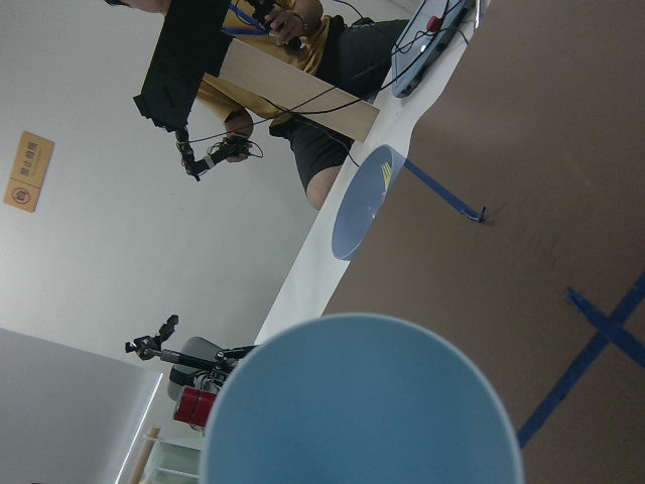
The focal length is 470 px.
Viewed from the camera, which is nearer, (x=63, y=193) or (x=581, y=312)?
(x=581, y=312)

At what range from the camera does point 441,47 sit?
903 millimetres

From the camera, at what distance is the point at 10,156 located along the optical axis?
222.5cm

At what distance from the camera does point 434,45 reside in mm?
898

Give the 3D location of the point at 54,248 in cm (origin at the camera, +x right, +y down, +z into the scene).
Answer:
(-137.4, 2.0, 239.8)

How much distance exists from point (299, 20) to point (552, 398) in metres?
1.349

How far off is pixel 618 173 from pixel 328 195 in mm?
1055

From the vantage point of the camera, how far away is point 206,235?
8.213 ft

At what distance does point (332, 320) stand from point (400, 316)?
0.296m

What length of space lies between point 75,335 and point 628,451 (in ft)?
9.237

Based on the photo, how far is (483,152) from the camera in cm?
44.7

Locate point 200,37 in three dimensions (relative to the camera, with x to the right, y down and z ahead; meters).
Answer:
(-0.276, -0.464, 1.051)

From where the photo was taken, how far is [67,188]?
231.2 centimetres

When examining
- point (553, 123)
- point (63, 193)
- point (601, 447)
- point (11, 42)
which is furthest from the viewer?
point (63, 193)

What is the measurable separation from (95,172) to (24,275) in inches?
26.50

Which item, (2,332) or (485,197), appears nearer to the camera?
(485,197)

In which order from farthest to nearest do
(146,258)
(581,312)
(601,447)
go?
(146,258) → (581,312) → (601,447)

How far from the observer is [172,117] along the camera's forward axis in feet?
3.680

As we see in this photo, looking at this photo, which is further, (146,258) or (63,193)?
(146,258)

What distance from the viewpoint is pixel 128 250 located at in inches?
96.94

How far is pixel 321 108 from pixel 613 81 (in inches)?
34.63

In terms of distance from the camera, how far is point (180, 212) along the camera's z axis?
2441mm

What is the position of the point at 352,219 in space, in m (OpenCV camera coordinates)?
(0.050, -0.044, 0.811)
